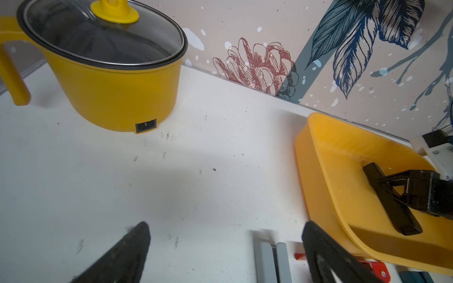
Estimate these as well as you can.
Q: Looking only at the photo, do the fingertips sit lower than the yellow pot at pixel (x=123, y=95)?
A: Yes.
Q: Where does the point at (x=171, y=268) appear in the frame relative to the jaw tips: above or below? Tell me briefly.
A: The point at (x=171, y=268) appears below the jaw tips in the frame.
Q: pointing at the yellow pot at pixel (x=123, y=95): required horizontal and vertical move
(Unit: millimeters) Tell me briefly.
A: Jog 125 mm left and 44 mm up.
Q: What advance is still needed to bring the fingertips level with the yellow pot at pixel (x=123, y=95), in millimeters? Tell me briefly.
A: Looks like 134 mm.
